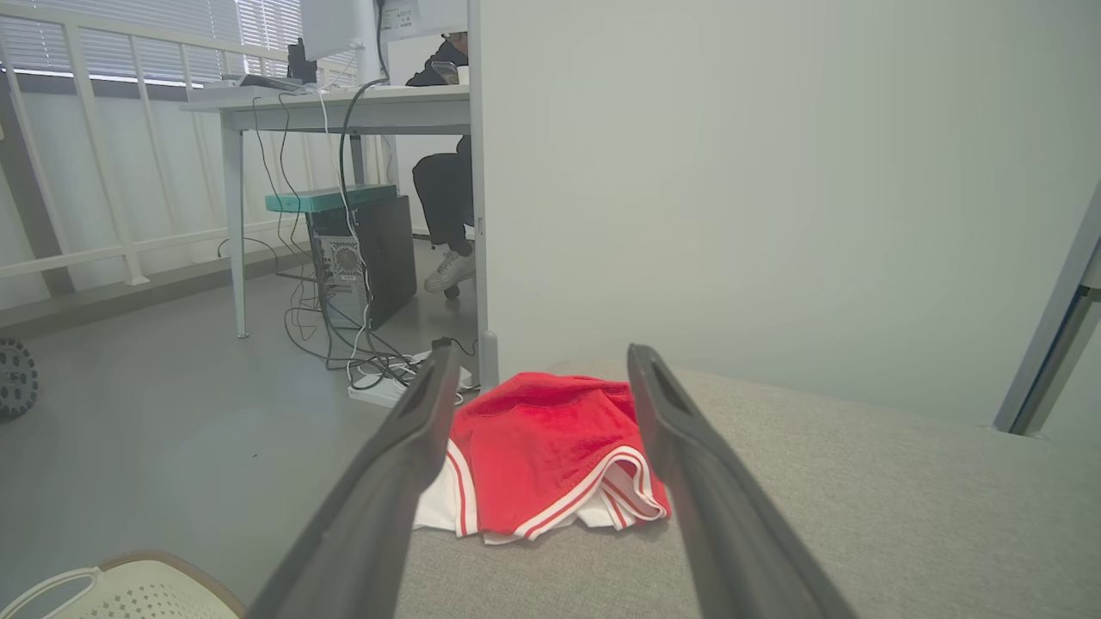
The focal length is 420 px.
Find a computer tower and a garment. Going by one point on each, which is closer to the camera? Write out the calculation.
Computer tower: at (380, 216), depth ≈ 165.0 cm
Garment: at (544, 465), depth ≈ 33.8 cm
Comparison: 33.8 < 165.0
Closer to the camera: garment
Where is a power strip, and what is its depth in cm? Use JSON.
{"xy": [384, 394], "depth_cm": 117.3}
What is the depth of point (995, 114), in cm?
54.9
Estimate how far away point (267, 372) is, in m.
1.332
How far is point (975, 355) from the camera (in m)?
0.653
